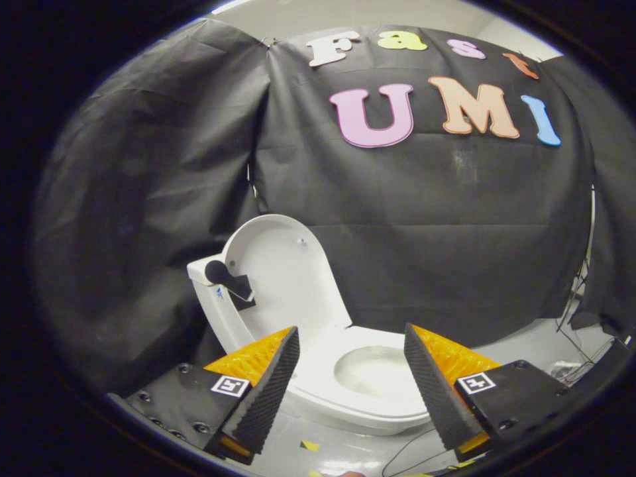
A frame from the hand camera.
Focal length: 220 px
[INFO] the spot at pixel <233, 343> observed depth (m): 0.406
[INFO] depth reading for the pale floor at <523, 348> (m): 0.532
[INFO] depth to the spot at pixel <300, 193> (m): 0.813
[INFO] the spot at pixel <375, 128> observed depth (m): 0.659
